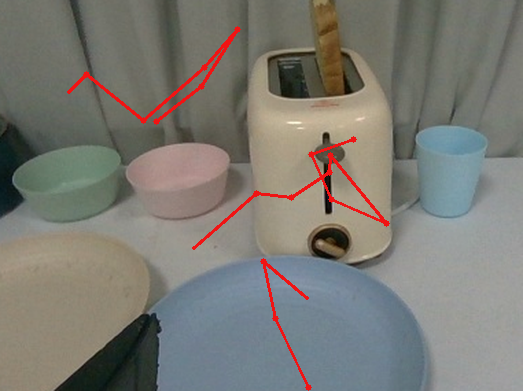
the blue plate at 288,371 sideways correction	2.9 cm left.
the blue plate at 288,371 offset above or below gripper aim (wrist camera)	25.6 cm down.
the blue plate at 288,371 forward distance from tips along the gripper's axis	21.7 cm.
